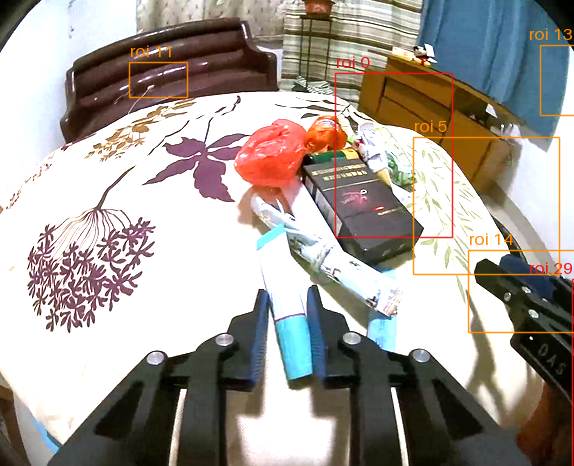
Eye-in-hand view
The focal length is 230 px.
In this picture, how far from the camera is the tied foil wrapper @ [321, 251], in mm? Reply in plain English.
It's about 127mm away.
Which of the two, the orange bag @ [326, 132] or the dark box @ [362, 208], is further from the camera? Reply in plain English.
Probably the orange bag.
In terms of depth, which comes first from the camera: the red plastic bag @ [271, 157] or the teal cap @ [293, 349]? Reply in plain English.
Pretty sure it's the teal cap.
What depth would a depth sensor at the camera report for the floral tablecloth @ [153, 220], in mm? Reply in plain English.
160mm, roughly.
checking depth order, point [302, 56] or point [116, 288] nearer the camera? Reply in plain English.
Point [116, 288] is nearer.
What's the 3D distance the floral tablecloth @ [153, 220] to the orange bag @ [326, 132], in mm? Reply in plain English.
Roughly 169mm.
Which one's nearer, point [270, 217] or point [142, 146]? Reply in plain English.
Point [270, 217] is nearer the lens.
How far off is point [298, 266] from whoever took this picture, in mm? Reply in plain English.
Maybe 140mm.
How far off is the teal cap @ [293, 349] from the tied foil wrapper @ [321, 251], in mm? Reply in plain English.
Somewhere around 55mm.
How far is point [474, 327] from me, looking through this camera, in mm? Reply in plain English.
110mm, roughly.
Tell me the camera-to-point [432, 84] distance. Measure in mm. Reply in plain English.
Maybe 1029mm.
